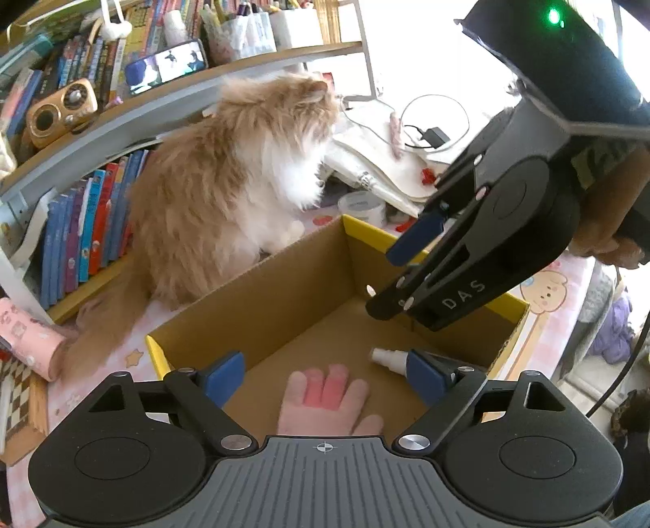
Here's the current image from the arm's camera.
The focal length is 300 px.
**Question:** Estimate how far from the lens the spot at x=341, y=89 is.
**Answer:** 732 mm

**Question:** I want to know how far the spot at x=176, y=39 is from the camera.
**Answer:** 384 mm

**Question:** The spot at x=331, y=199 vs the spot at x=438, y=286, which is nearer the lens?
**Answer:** The spot at x=438, y=286

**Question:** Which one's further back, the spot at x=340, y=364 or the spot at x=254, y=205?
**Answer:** The spot at x=254, y=205

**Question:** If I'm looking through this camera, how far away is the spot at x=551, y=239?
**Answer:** 73 mm

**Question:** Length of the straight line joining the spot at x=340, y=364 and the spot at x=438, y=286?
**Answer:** 225 mm

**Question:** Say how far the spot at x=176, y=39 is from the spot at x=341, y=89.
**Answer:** 484 mm

